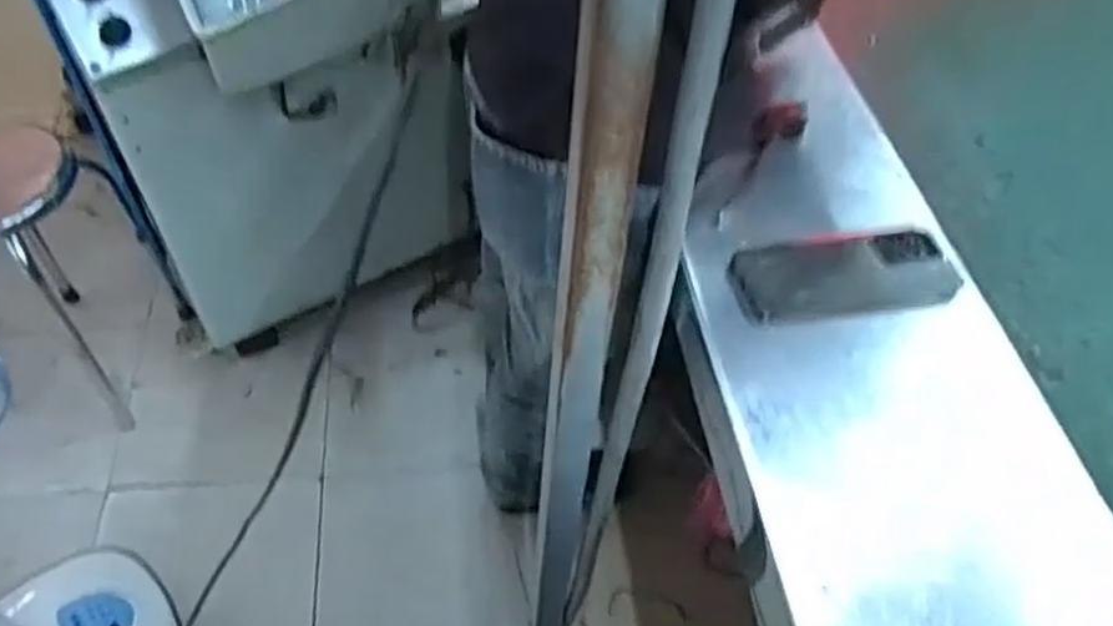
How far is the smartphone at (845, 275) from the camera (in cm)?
71.1
